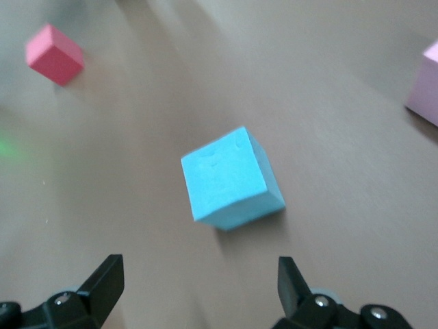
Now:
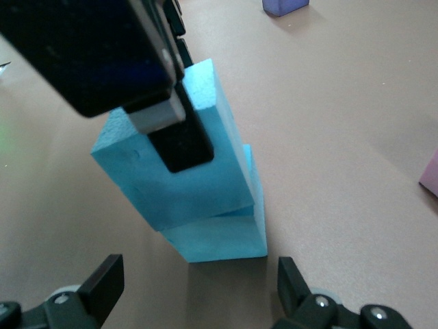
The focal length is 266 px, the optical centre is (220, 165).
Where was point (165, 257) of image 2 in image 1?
[206, 226]
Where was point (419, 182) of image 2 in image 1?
[406, 106]
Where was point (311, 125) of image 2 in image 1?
[298, 69]
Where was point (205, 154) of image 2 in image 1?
moved
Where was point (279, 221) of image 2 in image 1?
[289, 172]
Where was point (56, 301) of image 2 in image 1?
on the gripper
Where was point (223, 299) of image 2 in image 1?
[261, 246]
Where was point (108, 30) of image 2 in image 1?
moved
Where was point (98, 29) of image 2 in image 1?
moved
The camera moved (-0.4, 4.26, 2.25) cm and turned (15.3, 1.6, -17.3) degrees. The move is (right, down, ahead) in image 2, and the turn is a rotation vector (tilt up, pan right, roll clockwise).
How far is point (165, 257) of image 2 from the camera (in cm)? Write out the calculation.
Match in image 1: (206, 226)
Lens distortion: small
With the camera's turn undone = (206, 226) rotated by (-15.3, -1.6, 17.3) degrees = (166, 298)
Parallax in y = 298 - 257 = 41 px
Pixels from centre = 298 - 165 = 133 px
Depth = (focal length * move down - pixels from centre * move ahead) / parallax = (266 * 4.26 - 133 * 2.25) / 41 = (1133.16 - 299.25) / 41 = 833.91 / 41 = 20.3 cm
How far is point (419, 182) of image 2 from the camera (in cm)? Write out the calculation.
Match in image 1: (406, 106)
Lens distortion: small
With the camera's turn undone = (406, 106) rotated by (-15.3, -1.6, 17.3) degrees = (394, 233)
Parallax in y = 233 - 182 = 51 px
Pixels from centre = 233 - 165 = 68 px
Depth = (focal length * move down - pixels from centre * move ahead) / parallax = (266 * 4.26 - 68 * 2.25) / 51 = (1133.16 - 153) / 51 = 980.16 / 51 = 19.2 cm
